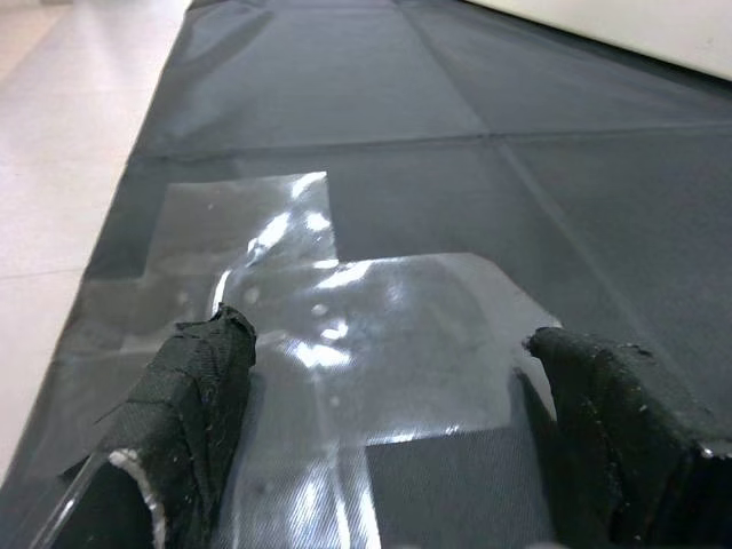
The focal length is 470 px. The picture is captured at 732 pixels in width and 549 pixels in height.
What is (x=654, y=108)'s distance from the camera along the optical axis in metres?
0.226

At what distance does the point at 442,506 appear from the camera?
9.1 centimetres

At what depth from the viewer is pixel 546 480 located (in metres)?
0.094

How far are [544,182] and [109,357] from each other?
0.157 meters

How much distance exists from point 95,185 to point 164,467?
0.497 feet

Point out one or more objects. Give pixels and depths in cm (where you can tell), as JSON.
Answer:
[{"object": "black cloth", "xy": [459, 92], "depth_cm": 23.5}, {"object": "clear tape", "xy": [343, 332]}]

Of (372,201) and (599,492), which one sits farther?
(372,201)

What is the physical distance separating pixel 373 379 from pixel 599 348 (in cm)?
5.2

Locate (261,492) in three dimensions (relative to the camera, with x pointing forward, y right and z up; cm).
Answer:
(9.1, -2.2, -4.3)

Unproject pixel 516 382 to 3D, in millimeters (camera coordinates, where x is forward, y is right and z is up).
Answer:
(112, 35, -26)

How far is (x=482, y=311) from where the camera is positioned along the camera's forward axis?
0.129 metres

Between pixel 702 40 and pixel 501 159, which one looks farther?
pixel 702 40

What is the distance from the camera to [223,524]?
0.086 m

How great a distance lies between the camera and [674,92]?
0.239 m

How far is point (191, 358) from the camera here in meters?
0.076

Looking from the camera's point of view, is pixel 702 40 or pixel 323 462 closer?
pixel 323 462

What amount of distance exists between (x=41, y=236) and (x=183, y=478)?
0.129 m

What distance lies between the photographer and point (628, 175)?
182 mm
